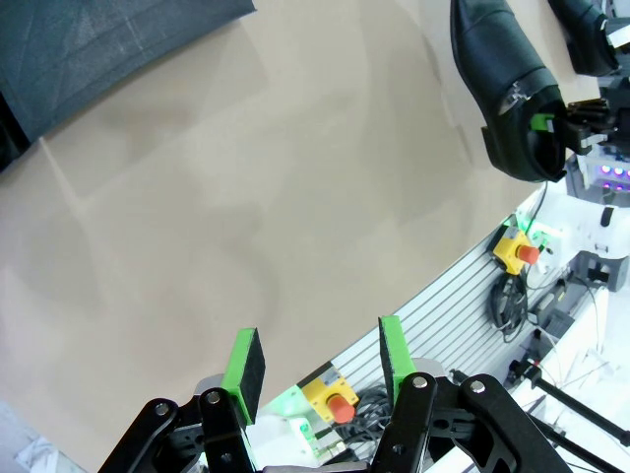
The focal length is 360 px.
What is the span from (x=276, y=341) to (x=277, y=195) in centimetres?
17.0

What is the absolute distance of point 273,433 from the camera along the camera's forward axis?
0.564 m

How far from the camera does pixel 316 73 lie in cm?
34.7

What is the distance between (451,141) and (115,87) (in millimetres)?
400

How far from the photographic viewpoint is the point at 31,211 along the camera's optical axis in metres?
0.265

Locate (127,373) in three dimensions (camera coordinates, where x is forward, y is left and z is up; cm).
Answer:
(34.3, 21.3, -14.7)

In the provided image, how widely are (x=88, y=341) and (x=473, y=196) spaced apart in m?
0.527

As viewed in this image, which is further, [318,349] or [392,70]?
[318,349]

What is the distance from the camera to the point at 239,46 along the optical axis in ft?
1.013

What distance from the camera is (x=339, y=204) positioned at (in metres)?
0.396

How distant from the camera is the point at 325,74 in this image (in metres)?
0.351

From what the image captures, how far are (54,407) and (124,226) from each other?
0.249 meters

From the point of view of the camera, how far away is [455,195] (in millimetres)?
463

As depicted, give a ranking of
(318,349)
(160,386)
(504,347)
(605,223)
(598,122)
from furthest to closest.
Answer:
1. (504,347)
2. (605,223)
3. (318,349)
4. (160,386)
5. (598,122)

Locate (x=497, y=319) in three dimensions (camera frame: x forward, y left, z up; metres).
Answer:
(0.746, -0.418, -0.178)

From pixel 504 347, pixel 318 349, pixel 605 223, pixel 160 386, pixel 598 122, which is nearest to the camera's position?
pixel 598 122

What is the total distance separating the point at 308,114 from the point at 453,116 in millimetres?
206

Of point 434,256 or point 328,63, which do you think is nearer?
point 328,63

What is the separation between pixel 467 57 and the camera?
1.120 feet

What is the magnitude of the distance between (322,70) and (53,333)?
40.2cm

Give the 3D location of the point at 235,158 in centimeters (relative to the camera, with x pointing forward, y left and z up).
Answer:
(33.8, 8.0, 8.3)

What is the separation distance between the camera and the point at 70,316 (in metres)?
0.304
